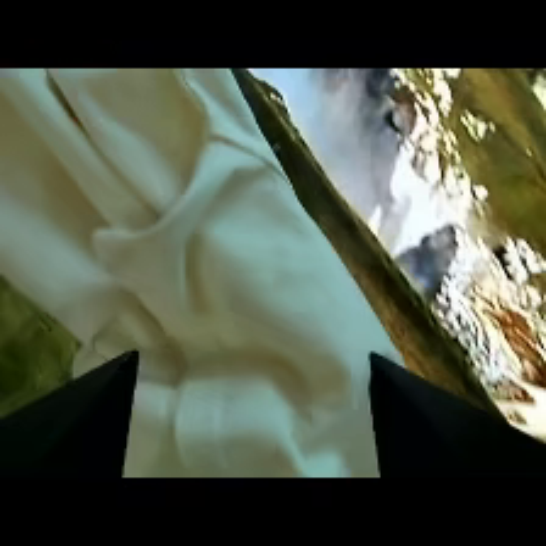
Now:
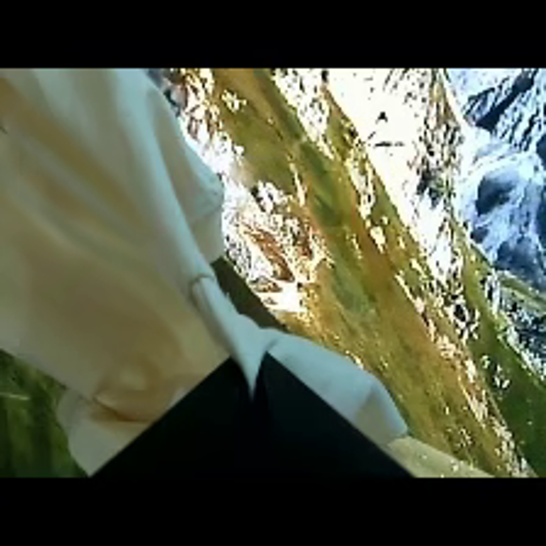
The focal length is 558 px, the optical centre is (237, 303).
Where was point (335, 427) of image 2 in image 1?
on the gripper
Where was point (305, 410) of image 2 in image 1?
on the gripper
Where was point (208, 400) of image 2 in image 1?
on the gripper
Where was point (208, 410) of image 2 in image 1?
on the gripper
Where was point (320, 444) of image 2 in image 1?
on the gripper
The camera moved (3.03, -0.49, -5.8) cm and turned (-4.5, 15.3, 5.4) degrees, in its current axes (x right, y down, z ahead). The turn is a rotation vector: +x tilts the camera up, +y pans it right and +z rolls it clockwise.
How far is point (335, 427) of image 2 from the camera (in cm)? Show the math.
Match in image 1: it moves with the camera, so can't triangulate
Depth ~ 11.6 cm
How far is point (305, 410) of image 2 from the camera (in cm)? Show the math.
Match in image 1: it moves with the camera, so can't triangulate
Depth ~ 12.4 cm
